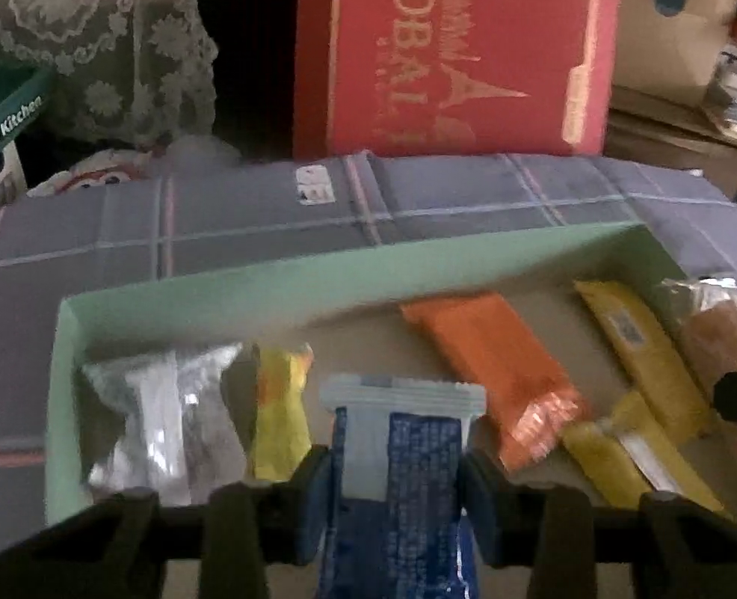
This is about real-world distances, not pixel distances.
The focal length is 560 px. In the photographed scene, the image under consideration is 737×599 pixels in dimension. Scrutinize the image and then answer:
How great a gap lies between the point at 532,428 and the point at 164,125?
30.68 inches

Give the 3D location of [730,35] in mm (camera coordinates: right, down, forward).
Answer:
(478, -363, 569)

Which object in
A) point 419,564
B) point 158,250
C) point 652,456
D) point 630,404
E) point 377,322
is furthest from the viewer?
point 158,250

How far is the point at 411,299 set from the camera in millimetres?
340

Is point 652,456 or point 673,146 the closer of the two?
point 652,456

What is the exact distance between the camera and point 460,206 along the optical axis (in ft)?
1.459

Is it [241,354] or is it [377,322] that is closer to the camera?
[241,354]

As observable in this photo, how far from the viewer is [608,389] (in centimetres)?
31.9

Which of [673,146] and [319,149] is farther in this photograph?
[673,146]

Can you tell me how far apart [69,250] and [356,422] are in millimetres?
322

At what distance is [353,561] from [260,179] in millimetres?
369

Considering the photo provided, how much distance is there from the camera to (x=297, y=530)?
0.311 ft

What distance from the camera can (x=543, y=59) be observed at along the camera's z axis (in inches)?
20.49

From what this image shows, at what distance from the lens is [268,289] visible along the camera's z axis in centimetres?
30.3

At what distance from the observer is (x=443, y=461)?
146 mm

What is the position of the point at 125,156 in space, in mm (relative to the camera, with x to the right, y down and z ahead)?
(-350, -208, 731)

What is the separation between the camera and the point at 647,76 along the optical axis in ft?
2.045

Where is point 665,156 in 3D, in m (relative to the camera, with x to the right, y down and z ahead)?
(0.393, -0.196, 0.651)

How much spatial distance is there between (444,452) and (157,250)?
0.992 ft

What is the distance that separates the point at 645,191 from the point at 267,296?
1.294ft

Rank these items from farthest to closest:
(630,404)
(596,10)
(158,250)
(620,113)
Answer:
1. (620,113)
2. (596,10)
3. (158,250)
4. (630,404)

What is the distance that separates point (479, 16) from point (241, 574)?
552 mm

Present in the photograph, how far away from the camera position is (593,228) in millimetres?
349
